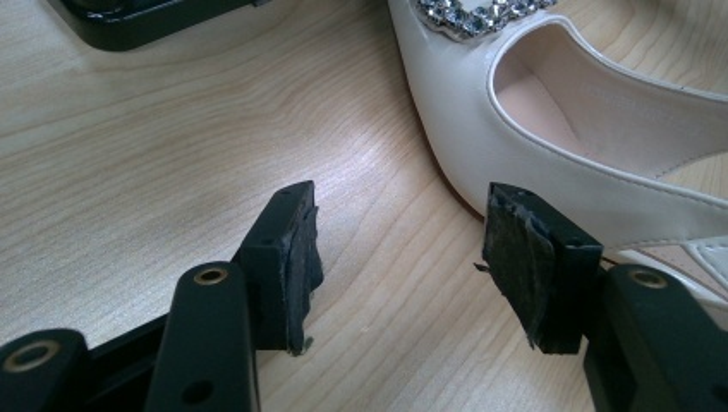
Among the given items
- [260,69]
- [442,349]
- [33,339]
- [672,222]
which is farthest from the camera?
[260,69]

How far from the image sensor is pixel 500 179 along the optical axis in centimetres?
13.0

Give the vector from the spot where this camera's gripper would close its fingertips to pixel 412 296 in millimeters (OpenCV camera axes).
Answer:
(7, 30, 21)

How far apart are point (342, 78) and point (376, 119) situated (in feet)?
0.08

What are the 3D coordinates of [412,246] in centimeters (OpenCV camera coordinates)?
(1.8, 1.5, 14.0)

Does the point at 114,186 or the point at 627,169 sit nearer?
the point at 114,186

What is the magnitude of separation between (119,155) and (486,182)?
0.412 feet

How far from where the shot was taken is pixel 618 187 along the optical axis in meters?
0.10

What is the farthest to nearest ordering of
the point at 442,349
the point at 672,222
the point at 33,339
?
the point at 442,349
the point at 672,222
the point at 33,339

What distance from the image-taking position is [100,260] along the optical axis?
0.11 metres

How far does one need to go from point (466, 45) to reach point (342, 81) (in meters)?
0.05

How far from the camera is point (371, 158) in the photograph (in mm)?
149

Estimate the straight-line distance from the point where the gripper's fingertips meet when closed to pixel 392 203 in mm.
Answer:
33

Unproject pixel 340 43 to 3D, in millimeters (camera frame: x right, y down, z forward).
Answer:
(-11, -73, 167)

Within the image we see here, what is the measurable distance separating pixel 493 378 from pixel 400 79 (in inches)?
5.04

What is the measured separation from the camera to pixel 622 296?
0.06 metres

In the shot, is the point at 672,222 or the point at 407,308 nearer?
the point at 672,222

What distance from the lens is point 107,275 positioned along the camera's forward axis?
0.11 metres

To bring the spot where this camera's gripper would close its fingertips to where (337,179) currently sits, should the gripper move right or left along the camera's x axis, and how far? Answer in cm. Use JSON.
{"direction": "left", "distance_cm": 2.0}

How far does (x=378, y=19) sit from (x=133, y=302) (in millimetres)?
158

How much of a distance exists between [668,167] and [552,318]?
4.40 inches

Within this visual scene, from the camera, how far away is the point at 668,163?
142mm

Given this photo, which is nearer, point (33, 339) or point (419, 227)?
point (33, 339)

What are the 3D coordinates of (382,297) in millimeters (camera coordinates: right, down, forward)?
(6, 32, 129)

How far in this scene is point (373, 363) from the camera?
120 millimetres

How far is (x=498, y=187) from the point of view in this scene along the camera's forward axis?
0.10 meters

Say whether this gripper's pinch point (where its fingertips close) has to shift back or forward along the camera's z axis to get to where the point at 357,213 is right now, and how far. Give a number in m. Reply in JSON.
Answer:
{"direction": "forward", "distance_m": 0.027}
